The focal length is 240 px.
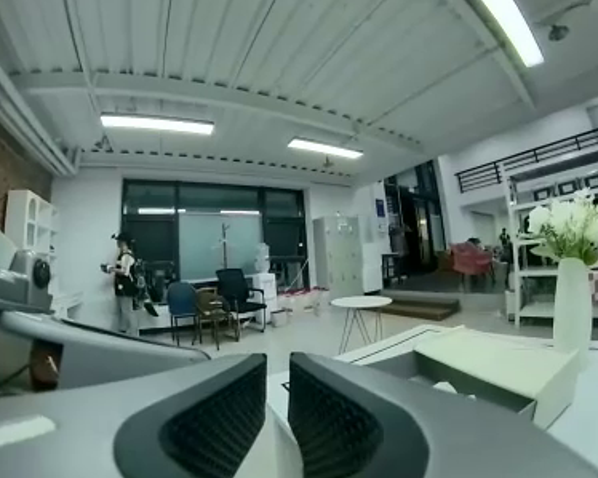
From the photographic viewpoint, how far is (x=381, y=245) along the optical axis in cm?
529.3

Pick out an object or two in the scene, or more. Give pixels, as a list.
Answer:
- box (488, 376)

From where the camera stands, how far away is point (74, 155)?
260.0 cm

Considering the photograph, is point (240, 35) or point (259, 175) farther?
point (259, 175)

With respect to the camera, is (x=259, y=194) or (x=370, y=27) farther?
(x=259, y=194)

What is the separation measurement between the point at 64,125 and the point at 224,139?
219.9cm

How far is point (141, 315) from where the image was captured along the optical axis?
3032 mm

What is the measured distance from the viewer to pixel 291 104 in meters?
2.506

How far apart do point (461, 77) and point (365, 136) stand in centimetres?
139.8

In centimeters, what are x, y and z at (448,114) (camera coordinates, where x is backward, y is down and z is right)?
(-285.6, -169.4, 209.1)

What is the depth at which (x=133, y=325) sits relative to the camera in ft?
9.105

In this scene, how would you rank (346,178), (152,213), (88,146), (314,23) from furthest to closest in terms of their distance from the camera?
(346,178)
(152,213)
(88,146)
(314,23)

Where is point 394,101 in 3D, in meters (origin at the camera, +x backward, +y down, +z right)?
(-2.596, -1.642, 1.172)

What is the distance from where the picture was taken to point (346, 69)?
2.054m

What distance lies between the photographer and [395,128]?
3.249 meters

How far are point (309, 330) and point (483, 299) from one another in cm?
278.7

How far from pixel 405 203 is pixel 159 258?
197.90 inches

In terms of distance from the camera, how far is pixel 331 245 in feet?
14.949
